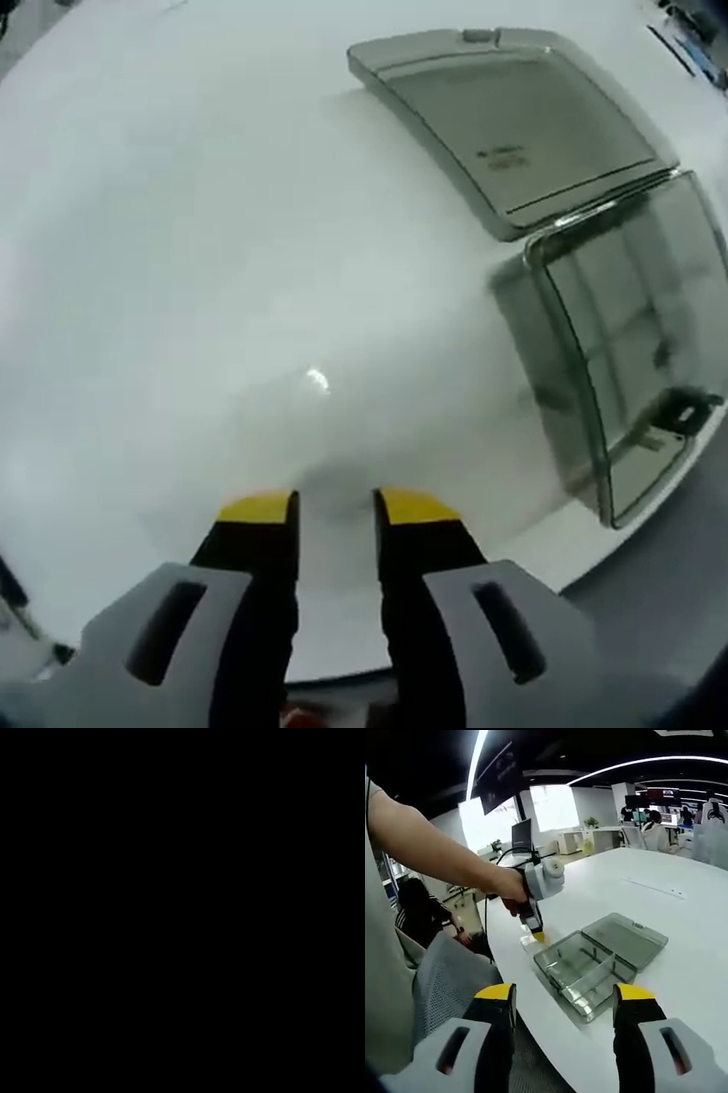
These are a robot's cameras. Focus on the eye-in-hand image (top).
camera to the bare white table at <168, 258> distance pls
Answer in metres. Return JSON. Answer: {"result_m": 0.127}
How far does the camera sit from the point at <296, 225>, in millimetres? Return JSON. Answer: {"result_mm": 127}
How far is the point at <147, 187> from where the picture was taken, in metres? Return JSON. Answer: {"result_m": 0.125}
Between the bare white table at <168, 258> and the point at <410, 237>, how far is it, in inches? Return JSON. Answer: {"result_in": 4.4}
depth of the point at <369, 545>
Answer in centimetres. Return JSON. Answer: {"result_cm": 13.4}
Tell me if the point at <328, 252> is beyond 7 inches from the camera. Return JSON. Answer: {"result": false}
